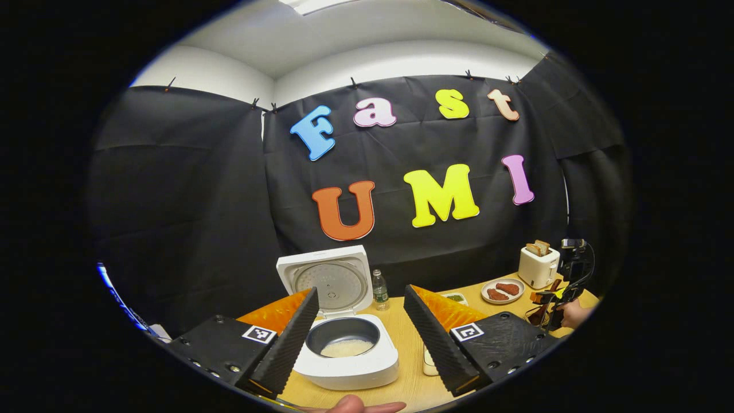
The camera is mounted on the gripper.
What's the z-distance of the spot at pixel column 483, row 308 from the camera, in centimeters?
Approximately 45 centimeters

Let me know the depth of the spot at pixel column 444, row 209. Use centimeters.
Approximately 76 centimeters

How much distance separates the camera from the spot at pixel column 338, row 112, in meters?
Approximately 0.89 meters

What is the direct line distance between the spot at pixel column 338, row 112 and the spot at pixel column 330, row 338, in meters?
Approximately 1.15 meters

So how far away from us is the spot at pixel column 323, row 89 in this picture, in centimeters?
Approximately 98 centimeters

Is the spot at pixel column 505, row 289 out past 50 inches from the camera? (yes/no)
No

